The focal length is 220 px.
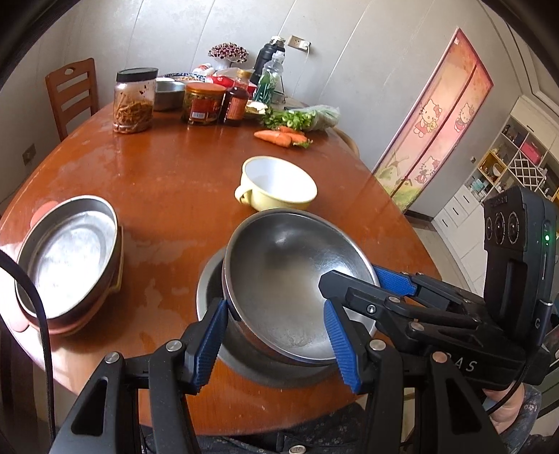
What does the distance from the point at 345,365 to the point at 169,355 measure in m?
0.068

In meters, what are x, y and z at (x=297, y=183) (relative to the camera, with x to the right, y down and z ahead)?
(0.029, -0.071, 0.350)

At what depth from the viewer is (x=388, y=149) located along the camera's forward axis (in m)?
1.602

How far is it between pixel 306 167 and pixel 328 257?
0.338 metres

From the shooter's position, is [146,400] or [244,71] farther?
[244,71]

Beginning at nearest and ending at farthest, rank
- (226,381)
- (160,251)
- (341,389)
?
(226,381) < (341,389) < (160,251)

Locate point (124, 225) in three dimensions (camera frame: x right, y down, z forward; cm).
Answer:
(-18.5, -0.6, 21.7)

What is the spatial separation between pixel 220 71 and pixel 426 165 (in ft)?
6.715

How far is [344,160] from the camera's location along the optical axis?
61.5cm

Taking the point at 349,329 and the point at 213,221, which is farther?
the point at 213,221

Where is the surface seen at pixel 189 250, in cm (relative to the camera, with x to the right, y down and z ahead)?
(-9.9, 2.5, 22.9)

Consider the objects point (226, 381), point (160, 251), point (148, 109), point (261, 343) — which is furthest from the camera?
point (148, 109)

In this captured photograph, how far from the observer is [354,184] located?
51.2 centimetres

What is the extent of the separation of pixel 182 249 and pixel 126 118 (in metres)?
0.341

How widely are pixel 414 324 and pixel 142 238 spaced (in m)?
0.256

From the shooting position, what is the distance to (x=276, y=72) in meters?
0.613

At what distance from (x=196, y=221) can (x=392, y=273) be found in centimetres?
22.4

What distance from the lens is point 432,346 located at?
6.6 cm

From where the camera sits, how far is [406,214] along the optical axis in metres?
2.393

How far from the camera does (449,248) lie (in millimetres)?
2359

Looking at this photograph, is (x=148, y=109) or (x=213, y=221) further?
(x=148, y=109)

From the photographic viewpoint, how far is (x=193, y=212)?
10.63 inches

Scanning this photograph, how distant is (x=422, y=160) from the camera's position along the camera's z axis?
1734 mm
